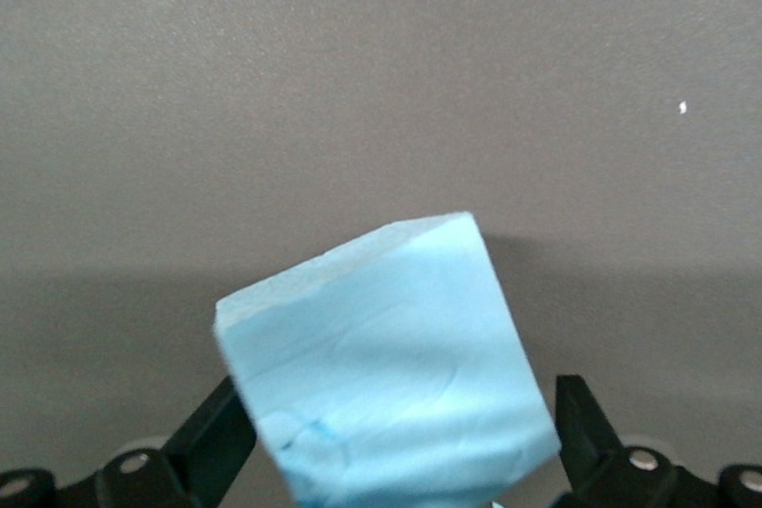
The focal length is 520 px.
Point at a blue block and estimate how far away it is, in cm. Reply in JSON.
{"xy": [377, 359], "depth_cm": 11.2}
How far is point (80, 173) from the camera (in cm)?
16.8
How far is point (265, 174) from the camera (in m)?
0.167
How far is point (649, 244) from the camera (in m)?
0.166
